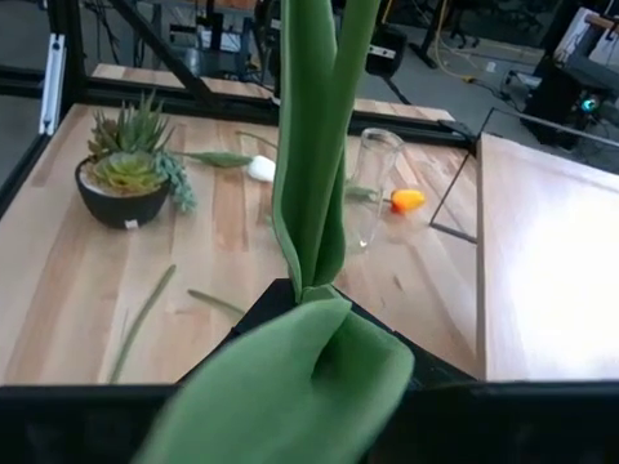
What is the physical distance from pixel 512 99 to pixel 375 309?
13.591 feet

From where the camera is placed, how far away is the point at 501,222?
0.372 meters

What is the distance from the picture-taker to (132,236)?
17.97 inches

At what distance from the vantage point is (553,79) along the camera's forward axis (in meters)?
3.416

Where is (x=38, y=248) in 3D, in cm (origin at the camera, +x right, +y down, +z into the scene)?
(-28.1, 1.7, 41.0)

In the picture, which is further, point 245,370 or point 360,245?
point 360,245

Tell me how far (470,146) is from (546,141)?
10.139 ft

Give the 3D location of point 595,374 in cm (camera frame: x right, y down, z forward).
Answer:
(16.7, 8.4, 26.2)

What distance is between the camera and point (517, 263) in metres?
0.331

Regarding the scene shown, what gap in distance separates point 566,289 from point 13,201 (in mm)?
545

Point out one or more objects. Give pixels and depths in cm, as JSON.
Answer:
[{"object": "green leaves", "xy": [310, 193], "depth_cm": 10.9}]

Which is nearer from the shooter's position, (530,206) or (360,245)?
(530,206)

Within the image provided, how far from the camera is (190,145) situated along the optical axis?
0.633m

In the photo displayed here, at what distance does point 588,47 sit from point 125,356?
14.374ft

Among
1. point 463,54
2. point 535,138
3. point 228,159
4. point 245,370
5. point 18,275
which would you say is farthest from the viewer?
point 463,54

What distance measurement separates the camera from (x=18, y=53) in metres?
2.509

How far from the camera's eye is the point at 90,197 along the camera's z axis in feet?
1.373

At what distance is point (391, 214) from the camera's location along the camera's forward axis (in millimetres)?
612
